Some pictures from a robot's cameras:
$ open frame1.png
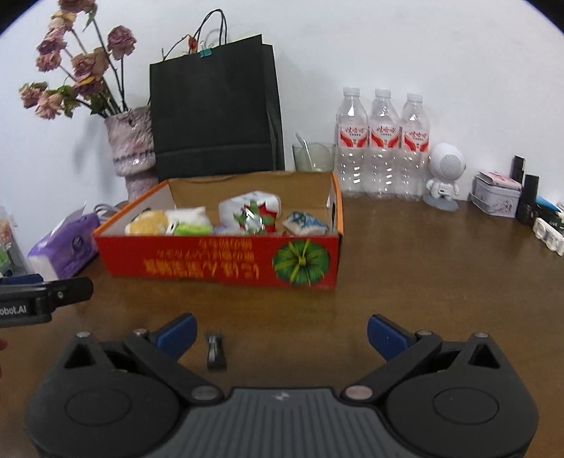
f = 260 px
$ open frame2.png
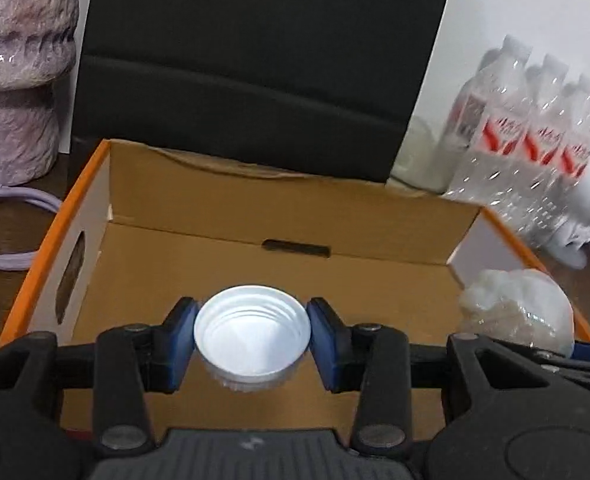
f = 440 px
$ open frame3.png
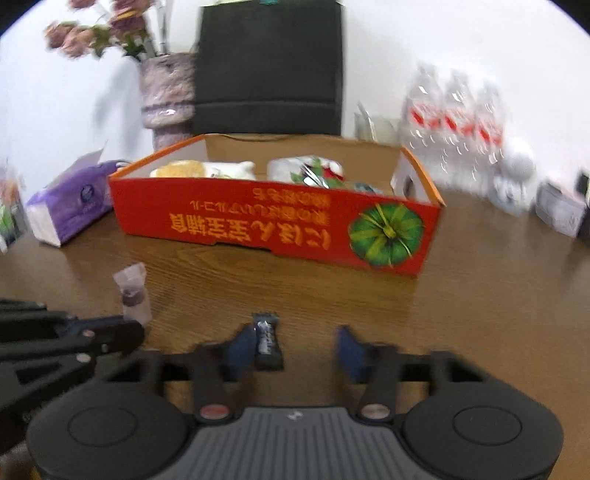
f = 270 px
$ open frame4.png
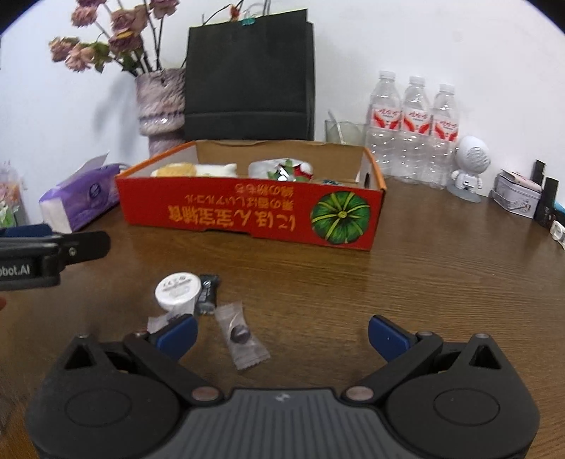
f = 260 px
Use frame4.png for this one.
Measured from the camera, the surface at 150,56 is 43.7cm away.
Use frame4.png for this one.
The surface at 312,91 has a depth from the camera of 43.1cm.
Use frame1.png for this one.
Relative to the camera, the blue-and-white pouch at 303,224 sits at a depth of 37.8cm.
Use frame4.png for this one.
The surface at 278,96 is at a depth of 39.9cm.
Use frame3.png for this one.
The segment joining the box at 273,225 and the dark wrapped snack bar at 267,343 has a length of 10.6cm.
